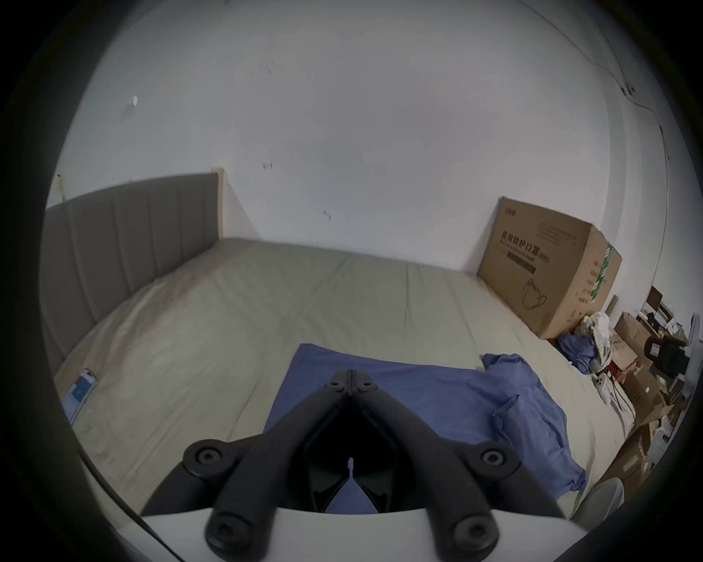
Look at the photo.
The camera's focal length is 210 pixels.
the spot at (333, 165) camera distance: 882 mm
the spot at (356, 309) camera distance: 594 mm
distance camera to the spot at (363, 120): 780 mm
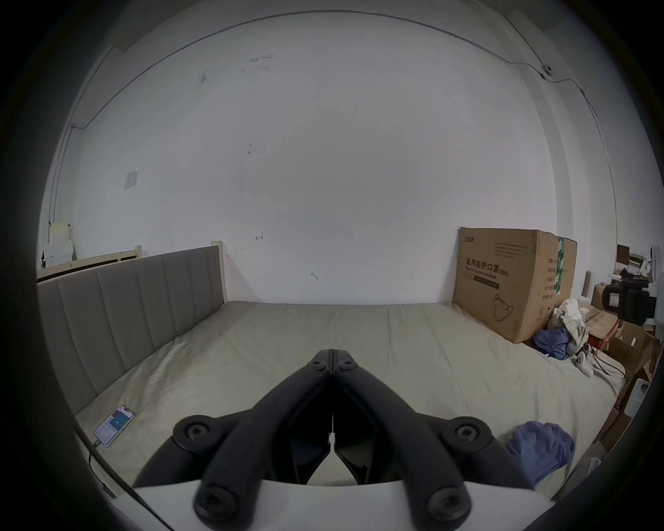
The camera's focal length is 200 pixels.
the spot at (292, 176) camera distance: 1051 mm
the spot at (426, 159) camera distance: 1021 mm
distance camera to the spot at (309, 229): 1104 mm
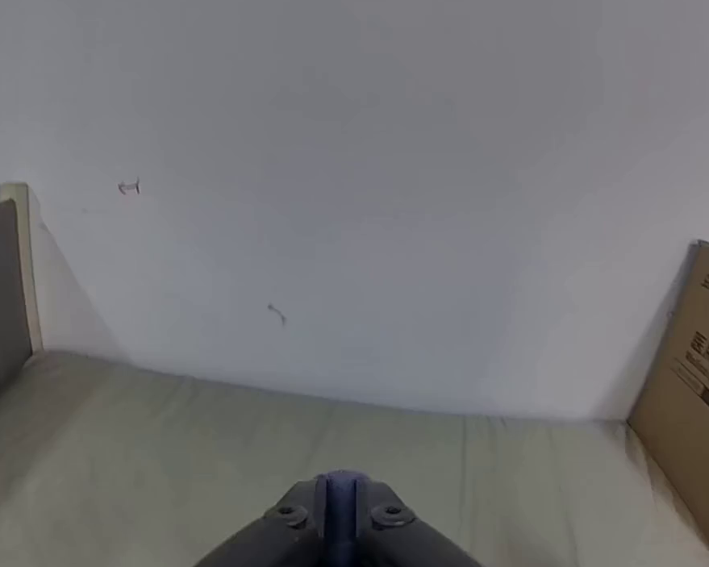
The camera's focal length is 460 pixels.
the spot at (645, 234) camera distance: 884 mm
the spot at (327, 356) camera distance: 973 mm
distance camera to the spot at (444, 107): 798 mm
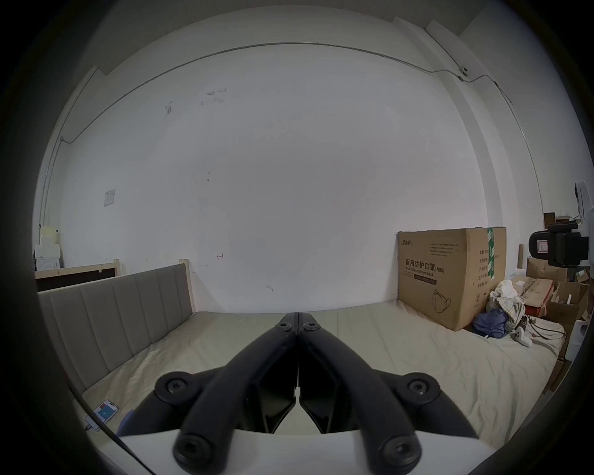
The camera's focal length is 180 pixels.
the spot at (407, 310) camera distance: 892 mm
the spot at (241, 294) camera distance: 1113 mm
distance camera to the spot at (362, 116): 1150 mm
